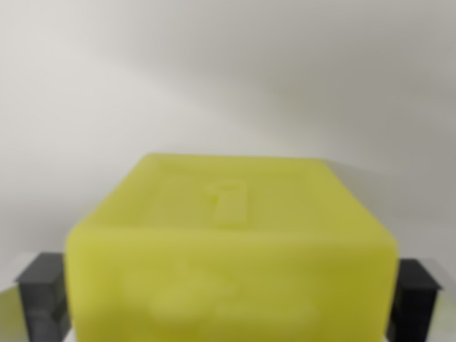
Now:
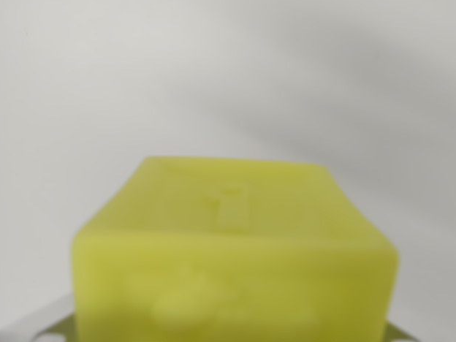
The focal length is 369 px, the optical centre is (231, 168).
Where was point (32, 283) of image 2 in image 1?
out of view
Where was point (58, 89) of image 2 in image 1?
out of view
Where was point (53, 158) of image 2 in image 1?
out of view
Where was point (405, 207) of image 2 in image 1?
out of view
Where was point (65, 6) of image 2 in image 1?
out of view
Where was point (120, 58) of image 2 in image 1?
out of view
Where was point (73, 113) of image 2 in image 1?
out of view
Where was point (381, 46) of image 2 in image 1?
out of view
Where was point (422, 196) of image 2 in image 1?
out of view
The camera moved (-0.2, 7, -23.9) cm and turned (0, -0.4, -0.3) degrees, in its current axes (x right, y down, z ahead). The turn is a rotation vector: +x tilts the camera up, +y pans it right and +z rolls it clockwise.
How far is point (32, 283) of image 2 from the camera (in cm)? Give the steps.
In image 1: out of view, so can't triangulate
Depth ≈ 40.8 cm
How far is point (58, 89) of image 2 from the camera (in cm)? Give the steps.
In image 1: out of view, so can't triangulate
Depth ≈ 35.2 cm
